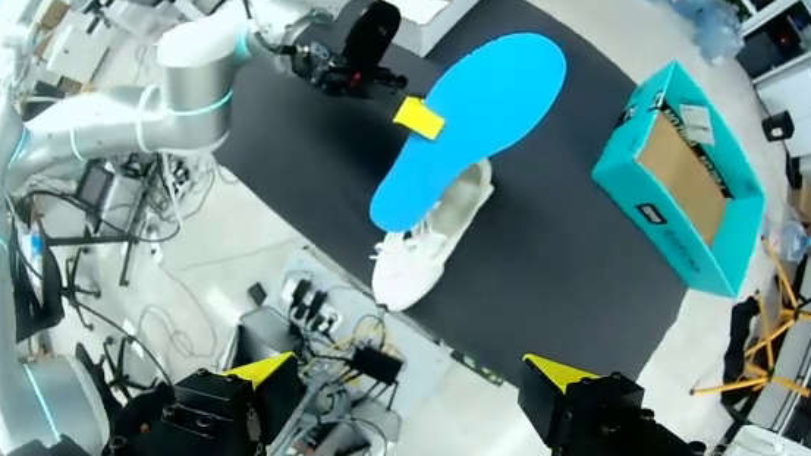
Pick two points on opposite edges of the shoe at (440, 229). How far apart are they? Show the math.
Physical span ≈ 26.0 cm
Edges: (374, 295), (491, 179)
Span in the image = √((491 - 374)² + (295 - 179)²) = 165 px
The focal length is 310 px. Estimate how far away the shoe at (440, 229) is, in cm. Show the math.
Distance = focal length · physical span / span in the image = 310 · 26.0 / 165 = 48.8 cm
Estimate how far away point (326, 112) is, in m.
0.543
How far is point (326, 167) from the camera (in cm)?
54.7
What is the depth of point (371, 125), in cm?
53.9
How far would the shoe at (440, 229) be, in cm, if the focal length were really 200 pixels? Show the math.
Distance = focal length · physical span / span in the image = 200 · 26.0 / 165 = 31.5 cm
